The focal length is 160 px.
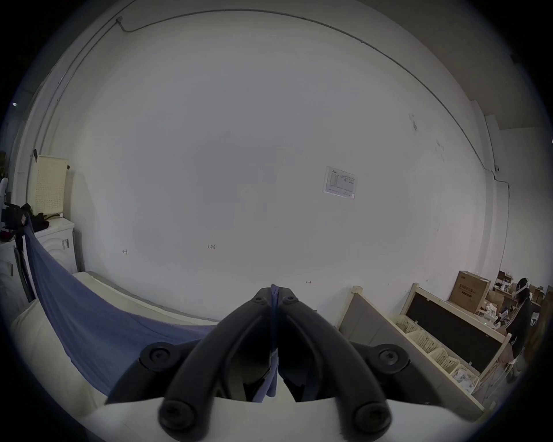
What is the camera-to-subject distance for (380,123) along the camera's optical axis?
2.964 ft

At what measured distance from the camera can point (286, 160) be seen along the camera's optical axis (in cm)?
86.6

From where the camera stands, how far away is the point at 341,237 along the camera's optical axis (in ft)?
3.137

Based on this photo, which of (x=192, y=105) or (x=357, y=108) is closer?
(x=192, y=105)

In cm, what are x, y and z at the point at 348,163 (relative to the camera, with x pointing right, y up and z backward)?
(44.4, 35.6, -91.3)

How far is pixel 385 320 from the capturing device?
60.6 centimetres

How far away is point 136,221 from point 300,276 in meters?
1.090

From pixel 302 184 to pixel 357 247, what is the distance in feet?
1.782

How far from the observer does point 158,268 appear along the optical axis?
0.829 m

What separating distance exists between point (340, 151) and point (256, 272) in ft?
2.896

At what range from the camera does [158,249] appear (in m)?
0.821

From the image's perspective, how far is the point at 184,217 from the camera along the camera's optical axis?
0.827m

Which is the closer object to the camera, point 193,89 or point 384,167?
point 193,89

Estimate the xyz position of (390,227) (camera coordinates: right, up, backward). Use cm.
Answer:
(82.6, -4.3, -100.2)

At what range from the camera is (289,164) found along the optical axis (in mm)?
870

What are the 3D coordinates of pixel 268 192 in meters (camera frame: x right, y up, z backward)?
(-0.045, 0.156, -0.872)

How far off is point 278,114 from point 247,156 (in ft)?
1.059

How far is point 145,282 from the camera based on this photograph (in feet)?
2.696

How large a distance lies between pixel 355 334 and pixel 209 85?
1789mm

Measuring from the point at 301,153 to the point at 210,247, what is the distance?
0.739m
